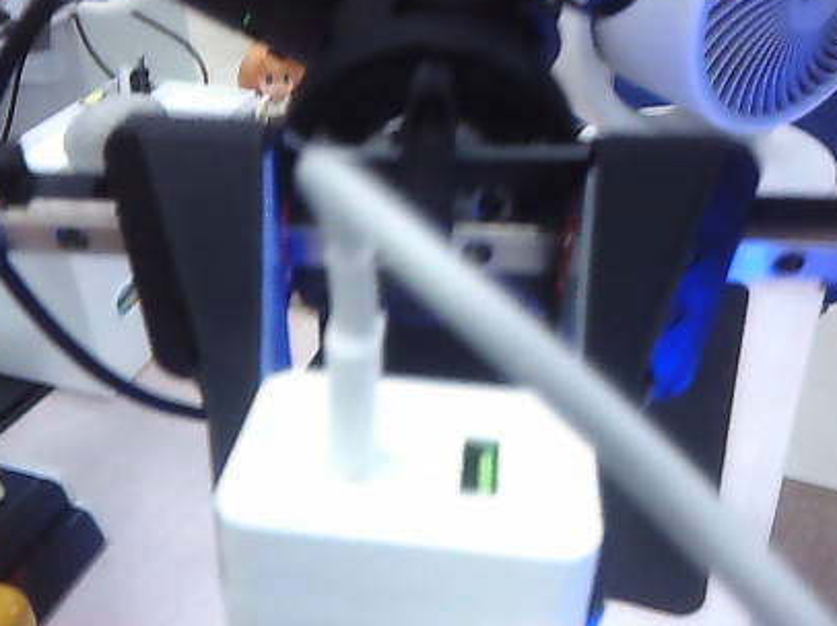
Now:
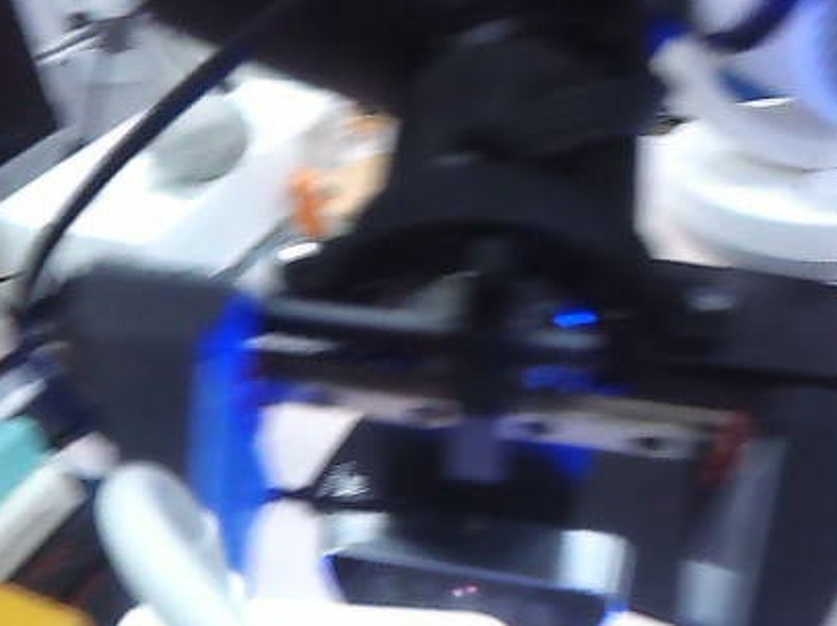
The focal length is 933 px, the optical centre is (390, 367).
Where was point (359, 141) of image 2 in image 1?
hidden
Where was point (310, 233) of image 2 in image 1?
hidden
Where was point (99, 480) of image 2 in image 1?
[28, 472]
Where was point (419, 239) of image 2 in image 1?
moved
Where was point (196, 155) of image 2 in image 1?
hidden
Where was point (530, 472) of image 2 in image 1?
hidden
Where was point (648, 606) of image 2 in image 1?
hidden
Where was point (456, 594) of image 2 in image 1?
hidden
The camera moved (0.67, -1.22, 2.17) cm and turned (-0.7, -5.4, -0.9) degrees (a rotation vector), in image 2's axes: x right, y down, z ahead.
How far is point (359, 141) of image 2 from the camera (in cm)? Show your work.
In image 1: hidden, so can't triangulate
Estimated depth: about 71.2 cm
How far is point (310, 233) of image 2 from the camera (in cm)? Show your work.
In image 1: hidden, so can't triangulate
Estimated depth: about 66.1 cm
